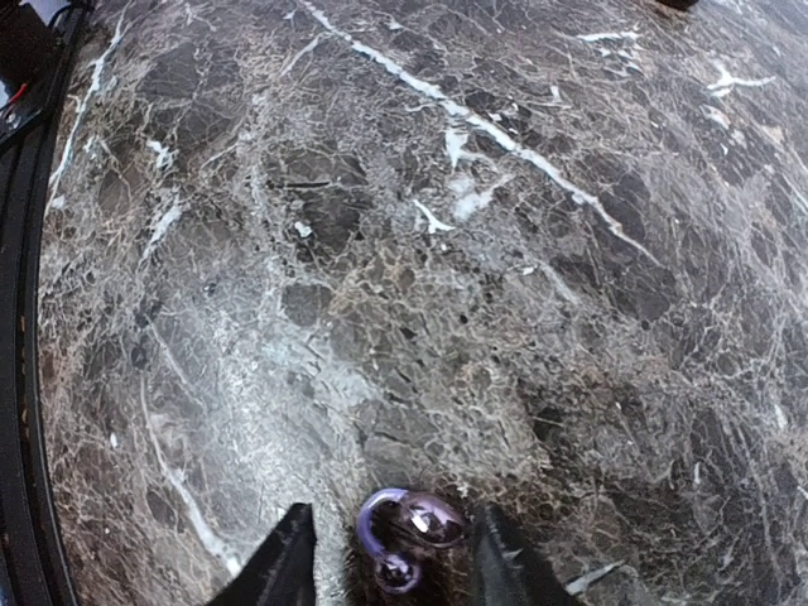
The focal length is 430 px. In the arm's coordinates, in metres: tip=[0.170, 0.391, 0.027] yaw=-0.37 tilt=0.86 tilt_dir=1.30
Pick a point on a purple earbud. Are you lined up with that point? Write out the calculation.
Purple earbud: at (427, 523)
Going straight down, the gripper lands at: (400, 518)
Offset right in the image ≈ 0.007 m
Offset up in the image ≈ -0.002 m
Image right, in the arm's axes = (cos(yaw), sin(yaw)) = (cos(-0.37), sin(-0.37)) = (0.932, -0.362)
Image up, in the arm's axes = (-sin(yaw), cos(yaw)) = (0.362, 0.932)
Move = offset right × image right + offset up × image up = 0.007 × (0.932, -0.362) + (-0.002) × (0.362, 0.932) = (0.006, -0.004) m
Goal = tip + move = (0.170, 0.391) + (0.006, -0.004) = (0.176, 0.387) m
Length of the move = √(0.006² + (-0.004)²) = 0.007 m
Lined up (within 0.02 m)? 0.007 < 0.02, so yes
